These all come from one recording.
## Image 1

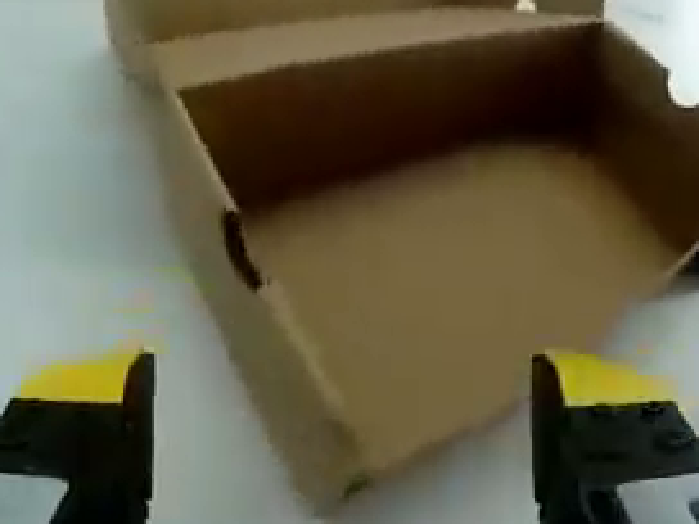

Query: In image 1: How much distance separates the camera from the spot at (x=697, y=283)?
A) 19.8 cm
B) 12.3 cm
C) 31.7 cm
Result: C)
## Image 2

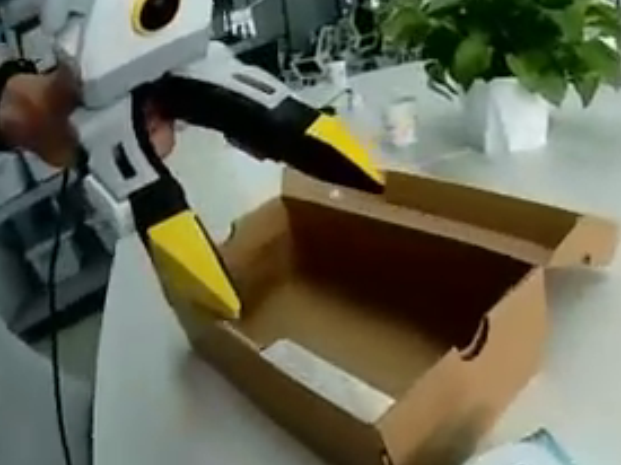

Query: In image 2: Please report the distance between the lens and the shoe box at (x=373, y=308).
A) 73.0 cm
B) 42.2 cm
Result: B)
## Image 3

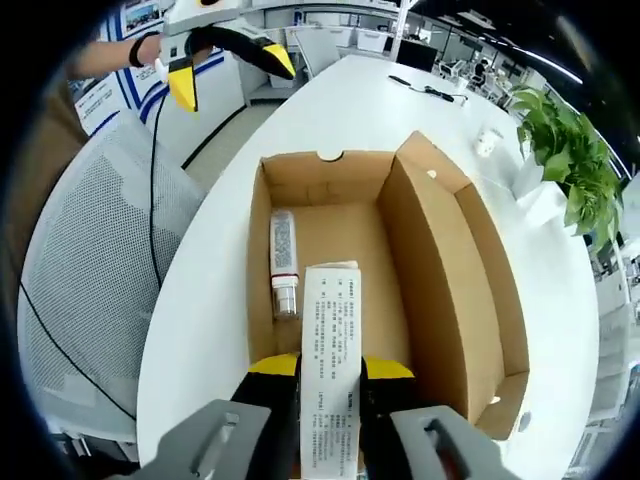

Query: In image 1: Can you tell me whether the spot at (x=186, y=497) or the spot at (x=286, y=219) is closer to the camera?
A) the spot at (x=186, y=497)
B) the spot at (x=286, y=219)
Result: A)
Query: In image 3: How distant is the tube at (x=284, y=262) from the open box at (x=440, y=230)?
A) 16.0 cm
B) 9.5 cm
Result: A)
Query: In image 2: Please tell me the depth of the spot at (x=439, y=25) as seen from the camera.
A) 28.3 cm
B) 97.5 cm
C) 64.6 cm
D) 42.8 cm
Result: C)
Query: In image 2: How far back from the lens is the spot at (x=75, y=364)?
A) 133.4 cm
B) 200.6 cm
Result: B)
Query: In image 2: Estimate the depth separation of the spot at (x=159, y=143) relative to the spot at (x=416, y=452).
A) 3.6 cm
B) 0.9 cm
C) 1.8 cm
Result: A)
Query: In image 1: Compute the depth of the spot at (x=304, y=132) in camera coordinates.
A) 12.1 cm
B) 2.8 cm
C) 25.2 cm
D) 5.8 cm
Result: C)
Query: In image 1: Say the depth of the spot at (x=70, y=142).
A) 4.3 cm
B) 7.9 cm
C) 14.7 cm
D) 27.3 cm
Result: D)
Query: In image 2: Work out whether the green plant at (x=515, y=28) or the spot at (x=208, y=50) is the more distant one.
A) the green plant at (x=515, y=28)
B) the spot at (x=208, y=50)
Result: A)
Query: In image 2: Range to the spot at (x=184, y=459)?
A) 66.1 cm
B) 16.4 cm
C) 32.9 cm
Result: C)
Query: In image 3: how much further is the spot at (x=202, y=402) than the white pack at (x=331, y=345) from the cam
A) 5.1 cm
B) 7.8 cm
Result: B)
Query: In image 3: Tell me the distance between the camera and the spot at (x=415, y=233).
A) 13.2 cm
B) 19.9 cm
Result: B)
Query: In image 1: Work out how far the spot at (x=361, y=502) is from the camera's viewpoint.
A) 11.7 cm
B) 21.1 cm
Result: B)
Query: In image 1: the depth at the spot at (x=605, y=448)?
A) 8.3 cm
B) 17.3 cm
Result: A)
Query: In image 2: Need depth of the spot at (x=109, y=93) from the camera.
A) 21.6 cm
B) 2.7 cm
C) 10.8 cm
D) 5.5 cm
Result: A)
